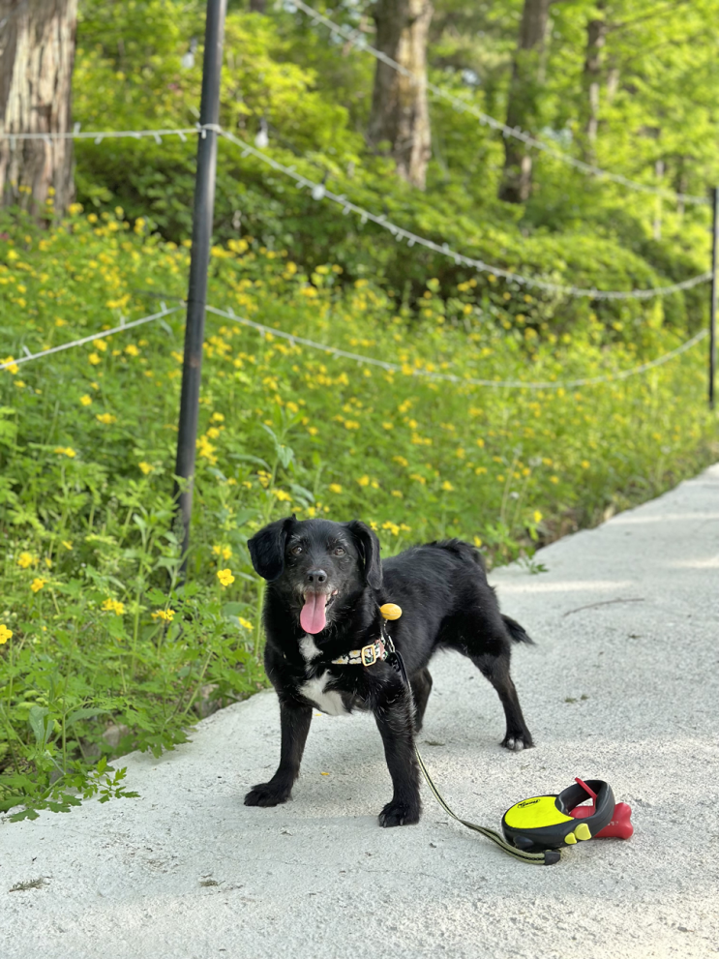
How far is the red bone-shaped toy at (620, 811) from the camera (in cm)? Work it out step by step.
Edge pixels: (576, 777), (629, 838)
Real span ≈ 22.8 cm
Apparent span = √((629 − 576)² + (838 − 777)²) = 81 px
Focal length ≈ 970 px
Distance from the camera = focal length × real span ÷ apparent span = 970 × 22.8 ÷ 81 = 273.0 cm
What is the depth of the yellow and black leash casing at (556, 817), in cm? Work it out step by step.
Edge pixels: (504, 836), (614, 800)
Real span ≈ 31.6 cm
Apparent span = √((614 − 504)² + (836 − 800)²) = 116 px
Distance from the camera = focal length × real span ÷ apparent span = 970 × 31.6 ÷ 116 = 264.2 cm
